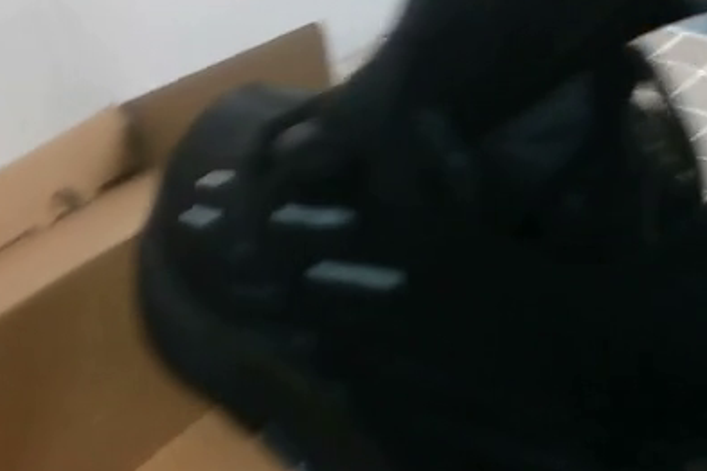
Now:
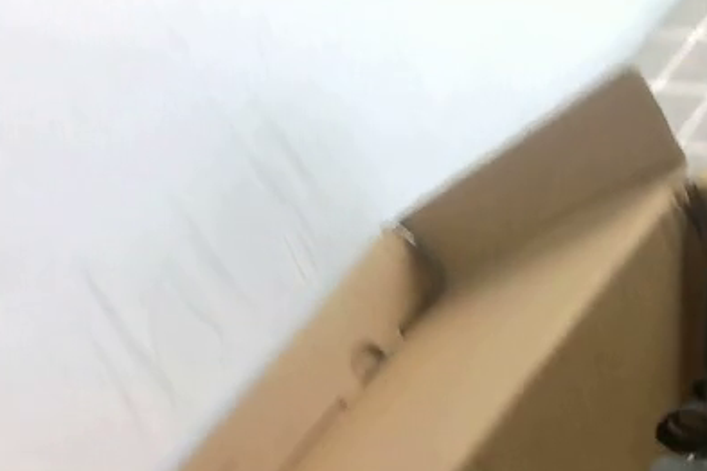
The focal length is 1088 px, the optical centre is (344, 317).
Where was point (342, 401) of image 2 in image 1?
[30, 231]
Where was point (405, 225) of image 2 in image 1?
[127, 108]
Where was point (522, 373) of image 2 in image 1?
hidden
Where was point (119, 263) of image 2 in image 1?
out of view
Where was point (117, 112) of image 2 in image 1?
out of view
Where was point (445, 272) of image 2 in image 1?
[149, 155]
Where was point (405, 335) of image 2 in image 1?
[101, 194]
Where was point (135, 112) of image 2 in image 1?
out of view
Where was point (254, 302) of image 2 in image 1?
out of view
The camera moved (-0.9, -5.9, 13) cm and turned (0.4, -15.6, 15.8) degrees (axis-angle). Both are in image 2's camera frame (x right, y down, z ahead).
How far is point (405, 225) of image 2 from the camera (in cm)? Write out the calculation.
Same point in image 1: (127, 108)
Lens distortion: small
Without the rotation = (127, 108) rotated by (-0.4, 15.6, -15.8) degrees = (376, 146)
Disparity in y = 146 - 225 = -79 px
Pixels from centre = 146 - 317 = -171 px
Depth = (focal length * move down - pixels from centre * move ahead) / disparity = (1088 * (-5.9) - (-171) * 13) / (-79) = (-6419.2 - (-2223)) / (-79) = -4196.2 / (-79) = 53.1 cm
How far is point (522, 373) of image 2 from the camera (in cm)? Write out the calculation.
Same point in image 1: hidden, so can't triangulate
Depth by eye ~ 35.3 cm
